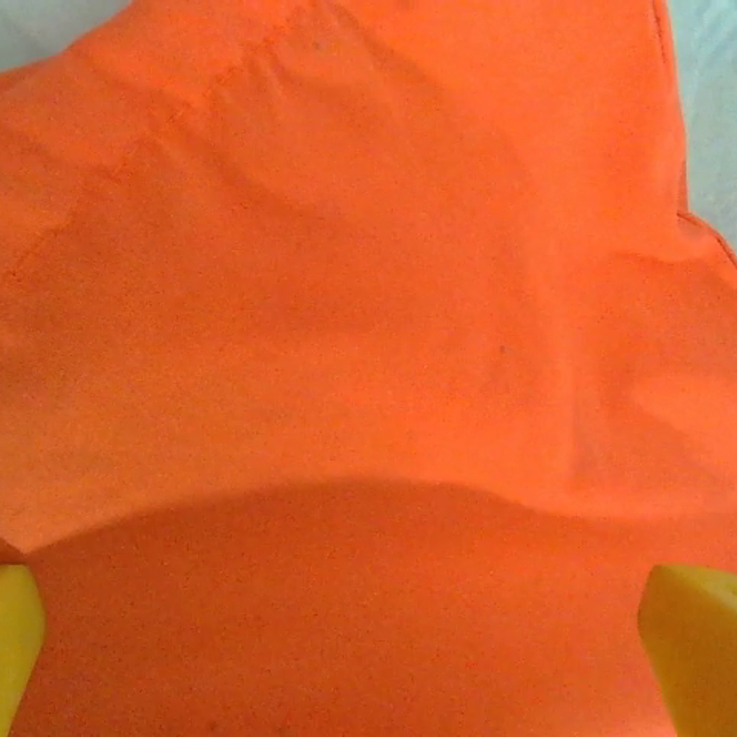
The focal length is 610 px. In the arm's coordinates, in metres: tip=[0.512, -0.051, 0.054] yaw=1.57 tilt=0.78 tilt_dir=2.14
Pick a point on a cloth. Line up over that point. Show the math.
Cloth: pixel (317, 329)
Where the gripper would land: (246, 551)
Offset right in the image ~ 0.018 m
Offset up in the image ~ 0.041 m
Image right, in the arm's axes = (cos(yaw), sin(yaw)) = (cos(1.57), sin(1.57)) = (0.001, 1.000)
Image up, in the arm's axes = (-sin(yaw), cos(yaw)) = (-1.000, 0.001)
Move = offset right * image right + offset up * image up = 0.018 * (0.001, 1.000) + 0.041 * (-1.000, 0.001) = (-0.041, 0.018) m
Goal = tip + move = (0.512, -0.051) + (-0.041, 0.018) = (0.471, -0.033) m
Length of the move = sqrt((-0.041)**2 + 0.018**2) = 0.045 m
Lined up before moving (within 0.02 m)? 0.045 >= 0.02, so no
